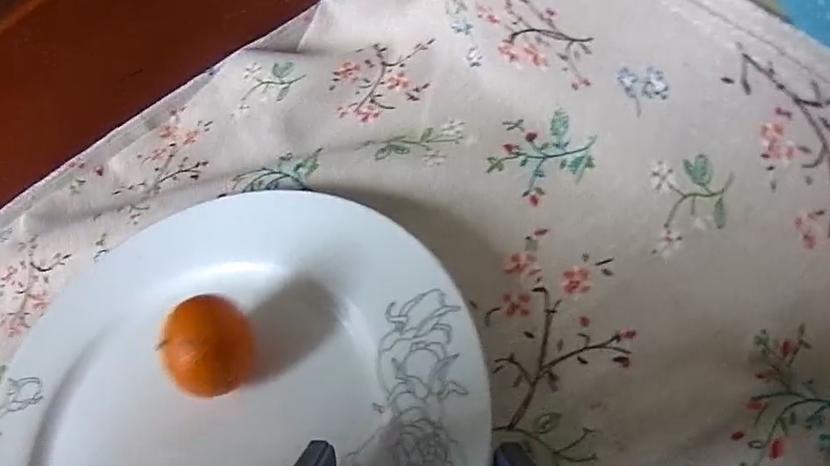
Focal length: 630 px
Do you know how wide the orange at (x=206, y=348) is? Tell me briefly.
Probably around 3.0cm.
